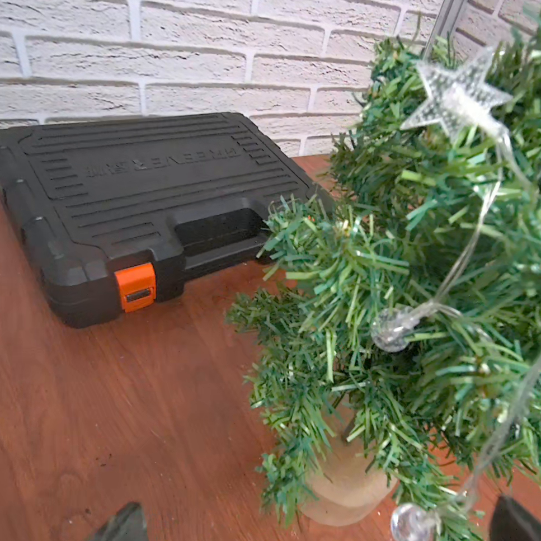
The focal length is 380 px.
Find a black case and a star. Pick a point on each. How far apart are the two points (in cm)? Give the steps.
Black case: at (120, 194), depth ≈ 42.1 cm
Star: at (462, 97), depth ≈ 13.1 cm
Gap in the image plane ≈ 27.8 cm
Depth gap = 42.1 - 13.1 = 29.0 cm
Total distance = sqrt(gap in the image plane^2 + depth gap^2) = sqrt(27.8^2 + 29.0^2) = 40.2 cm
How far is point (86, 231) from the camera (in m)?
0.373
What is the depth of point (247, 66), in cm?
62.0
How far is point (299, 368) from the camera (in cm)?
20.9
